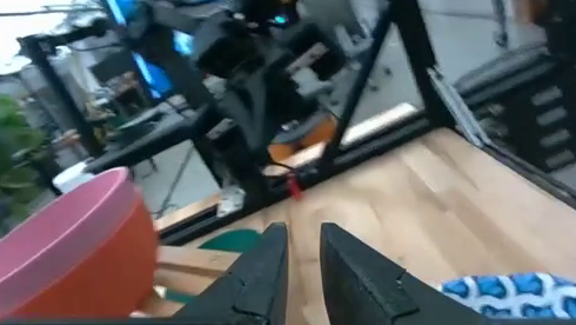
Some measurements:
> Could you check which is nearer to the camera, pixel (209, 274) or pixel (524, 153)?
Pixel (209, 274)
> Say how far pixel (7, 143) is from pixel (524, 153). [mm] A rough figure will do.
853 millimetres
> Which one is closer up, pixel (167, 217) or pixel (455, 203)?
Pixel (455, 203)
> Which is closer to the camera if you compare pixel (250, 86) and pixel (535, 290)?
Pixel (535, 290)
> How far into the scene is pixel (7, 143), counting from the camera? [mm] A rough figure will do.
432 millimetres
> Estimate how far pixel (250, 86) lies from pixel (209, 274) in the physical scene. [mm] A rough figure will do.
187 millimetres
